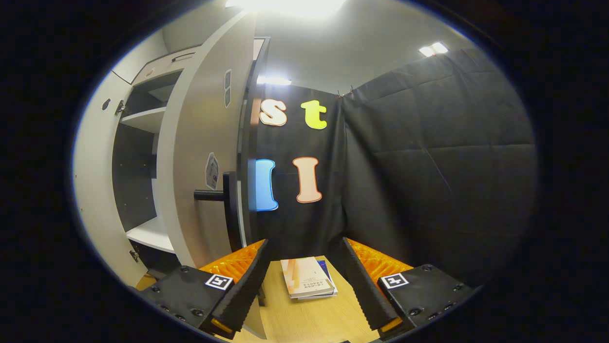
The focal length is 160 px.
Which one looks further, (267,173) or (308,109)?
(308,109)

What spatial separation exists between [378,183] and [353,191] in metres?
0.186

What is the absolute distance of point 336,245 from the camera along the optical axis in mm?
944

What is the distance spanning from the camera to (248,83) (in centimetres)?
29.5

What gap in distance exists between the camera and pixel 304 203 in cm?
90.5

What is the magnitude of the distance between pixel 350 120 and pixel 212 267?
3.738ft

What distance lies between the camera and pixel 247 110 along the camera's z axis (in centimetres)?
29.8

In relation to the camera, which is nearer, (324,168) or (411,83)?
(411,83)

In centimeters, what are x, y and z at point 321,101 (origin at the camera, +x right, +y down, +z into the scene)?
(13.6, -61.8, 108.6)

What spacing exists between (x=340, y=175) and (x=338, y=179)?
34 millimetres

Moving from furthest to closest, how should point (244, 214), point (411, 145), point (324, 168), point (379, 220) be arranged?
1. point (324, 168)
2. point (379, 220)
3. point (411, 145)
4. point (244, 214)

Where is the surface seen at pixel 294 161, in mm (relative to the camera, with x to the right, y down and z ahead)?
(-60, -69, 917)

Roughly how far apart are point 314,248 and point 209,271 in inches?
38.09

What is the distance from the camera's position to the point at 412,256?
51.2cm

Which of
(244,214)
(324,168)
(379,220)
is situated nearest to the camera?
(244,214)

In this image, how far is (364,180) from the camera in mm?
878

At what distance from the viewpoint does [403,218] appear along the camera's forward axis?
2.022 ft

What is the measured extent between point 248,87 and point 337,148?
2.777 ft

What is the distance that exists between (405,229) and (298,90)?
4.102 feet

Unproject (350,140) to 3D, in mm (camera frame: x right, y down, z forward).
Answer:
(320, -243, 1019)

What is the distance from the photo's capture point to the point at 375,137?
0.813 meters

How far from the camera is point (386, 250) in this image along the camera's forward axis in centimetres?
66.1

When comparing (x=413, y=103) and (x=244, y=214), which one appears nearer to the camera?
(x=244, y=214)
